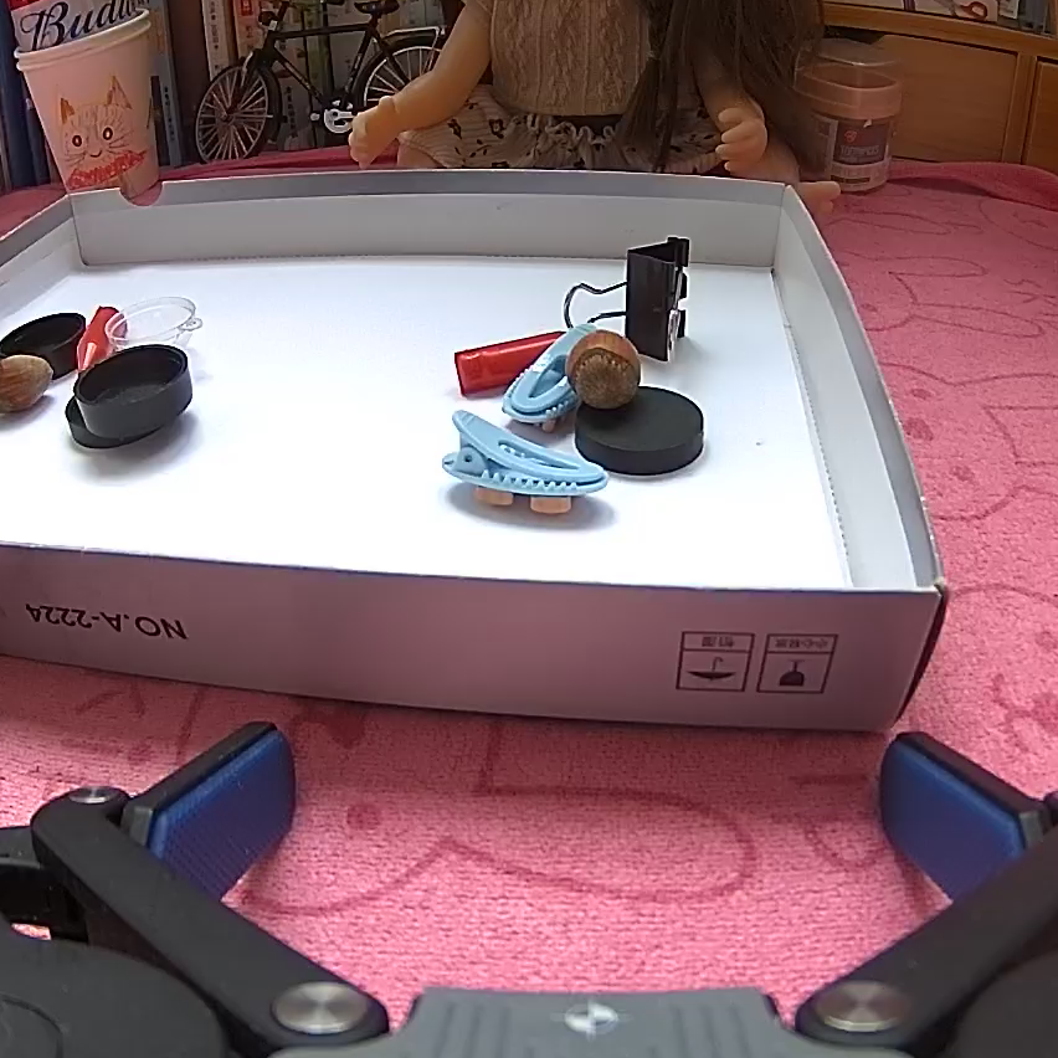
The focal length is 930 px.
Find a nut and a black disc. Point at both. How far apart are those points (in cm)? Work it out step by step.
Nut: at (602, 364), depth ~ 23.0 cm
Black disc: at (651, 437), depth ~ 22.9 cm
Gap in the image plane ~ 2.2 cm
Depth gap = 23.0 - 22.9 = 0.1 cm
Total distance = sqrt(gap in the image plane**2 + depth gap**2) = sqrt(2.2**2 + 0.1**2) = 2.2 cm
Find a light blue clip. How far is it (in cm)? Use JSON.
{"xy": [506, 465], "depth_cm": 21.2}
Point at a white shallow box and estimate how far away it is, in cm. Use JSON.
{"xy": [327, 520], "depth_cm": 21.2}
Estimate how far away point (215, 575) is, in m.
0.148
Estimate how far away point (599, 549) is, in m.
0.207
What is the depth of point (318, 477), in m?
0.227
